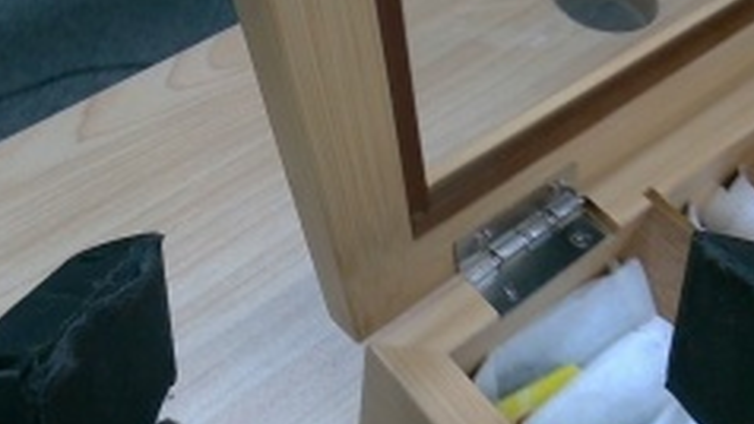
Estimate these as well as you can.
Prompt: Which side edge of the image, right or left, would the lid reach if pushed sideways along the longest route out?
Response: Left

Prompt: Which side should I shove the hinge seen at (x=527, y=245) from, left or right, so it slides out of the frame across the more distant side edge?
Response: Right

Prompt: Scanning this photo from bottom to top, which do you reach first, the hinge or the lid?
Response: The hinge

